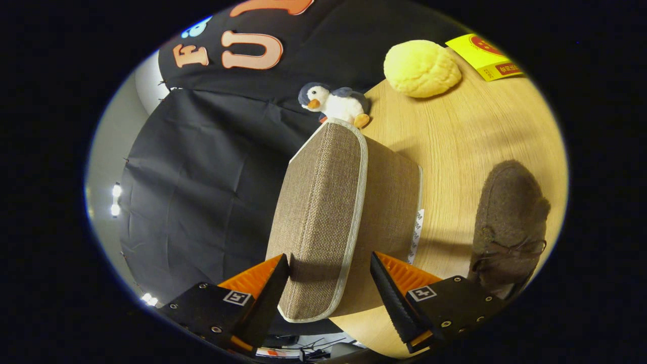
Input: Say the depth of the tabletop located at x=455, y=151. Use centimetres. Tell me briefly.
Output: The camera is 19.0 cm from the tabletop located at x=455, y=151.
Input: Please compute the straight-line distance between the tabletop located at x=455, y=151 and the plush penguin located at x=333, y=103. Use centimetres. Tell me briefly.
Output: Estimated: 33.9 cm.
Input: What's the z-distance of point x=357, y=305 from the camera in centimetres? Tell me briefly.
Output: The camera is 15.3 cm from point x=357, y=305.
